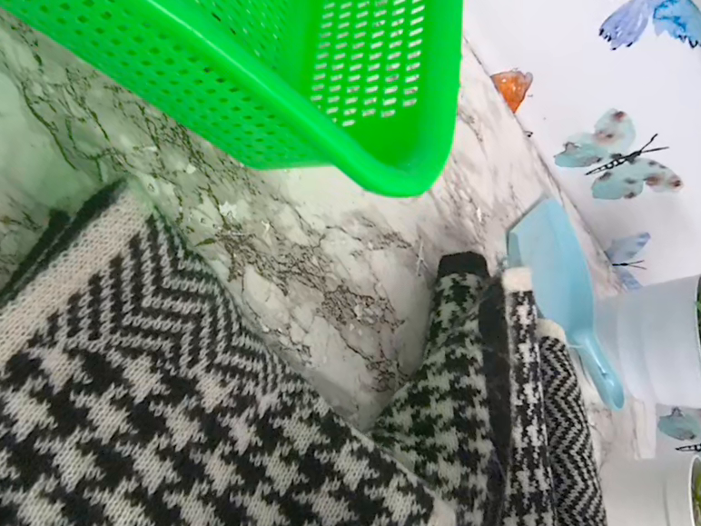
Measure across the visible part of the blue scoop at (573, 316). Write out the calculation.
Real size ≈ 20.6 cm
Edges: (526, 215), (617, 409)
Size in the image = sqrt((617 - 526)^2 + (409 - 215)^2) = 214 px
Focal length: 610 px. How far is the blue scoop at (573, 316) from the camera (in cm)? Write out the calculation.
Distance = focal length * real size / size in the image = 610 * 20.6 / 214 = 58.7 cm
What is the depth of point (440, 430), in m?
0.368
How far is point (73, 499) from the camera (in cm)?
22.0
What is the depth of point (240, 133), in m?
0.289
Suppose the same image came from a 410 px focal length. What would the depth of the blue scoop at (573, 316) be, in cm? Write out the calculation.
Distance = focal length * real size / size in the image = 410 * 20.6 / 214 = 39.5 cm
